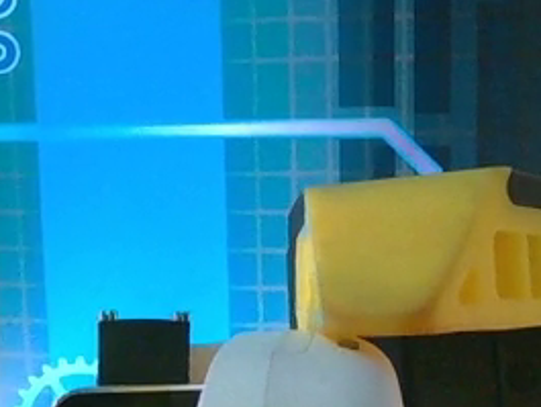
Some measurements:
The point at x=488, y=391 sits 16.9 cm from the camera.
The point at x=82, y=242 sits 80.7 cm from the camera.
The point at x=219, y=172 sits 77.6 cm from the camera.
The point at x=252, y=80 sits 75.9 cm from the camera.
